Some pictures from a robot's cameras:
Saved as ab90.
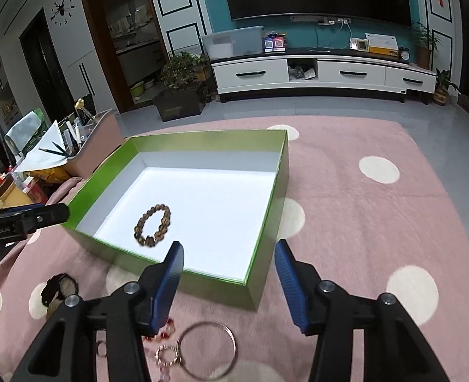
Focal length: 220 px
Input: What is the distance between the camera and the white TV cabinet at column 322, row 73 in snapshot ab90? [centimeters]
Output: 143.0 centimetres
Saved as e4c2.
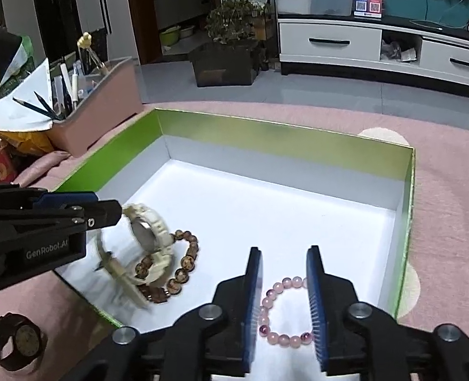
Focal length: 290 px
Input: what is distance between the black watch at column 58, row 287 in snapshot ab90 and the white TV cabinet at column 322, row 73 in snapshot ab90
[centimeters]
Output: 186.5 centimetres
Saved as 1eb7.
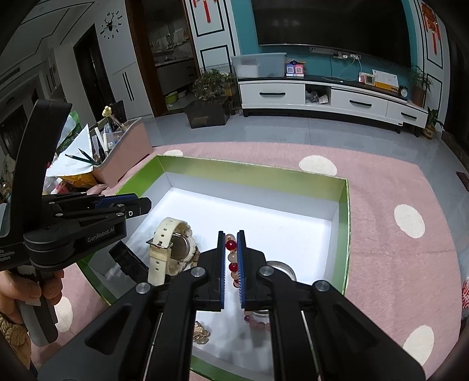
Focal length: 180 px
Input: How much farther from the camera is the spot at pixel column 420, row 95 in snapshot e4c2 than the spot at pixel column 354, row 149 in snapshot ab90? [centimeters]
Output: 102.7 centimetres
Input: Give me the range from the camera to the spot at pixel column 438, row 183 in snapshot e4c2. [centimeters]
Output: 26.1 centimetres
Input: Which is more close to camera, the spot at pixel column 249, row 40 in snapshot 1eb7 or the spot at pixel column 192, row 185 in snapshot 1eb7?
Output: the spot at pixel column 192, row 185 in snapshot 1eb7
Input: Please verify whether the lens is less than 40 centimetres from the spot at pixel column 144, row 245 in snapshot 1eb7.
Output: yes
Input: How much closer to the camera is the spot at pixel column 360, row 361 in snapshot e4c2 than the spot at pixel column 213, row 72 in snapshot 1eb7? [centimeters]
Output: 147.6 centimetres
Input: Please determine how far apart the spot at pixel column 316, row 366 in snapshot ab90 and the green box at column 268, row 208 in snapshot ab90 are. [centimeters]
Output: 14.3 centimetres
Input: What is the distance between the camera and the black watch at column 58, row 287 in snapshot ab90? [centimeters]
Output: 19.3 centimetres
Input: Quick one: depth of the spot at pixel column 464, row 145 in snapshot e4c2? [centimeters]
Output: 30.0 centimetres
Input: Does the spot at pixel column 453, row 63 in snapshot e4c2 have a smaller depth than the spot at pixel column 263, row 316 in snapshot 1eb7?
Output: no
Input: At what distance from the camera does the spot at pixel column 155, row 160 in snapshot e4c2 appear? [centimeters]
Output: 34.2 centimetres
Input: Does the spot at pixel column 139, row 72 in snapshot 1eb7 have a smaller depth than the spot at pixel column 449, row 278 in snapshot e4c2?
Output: no
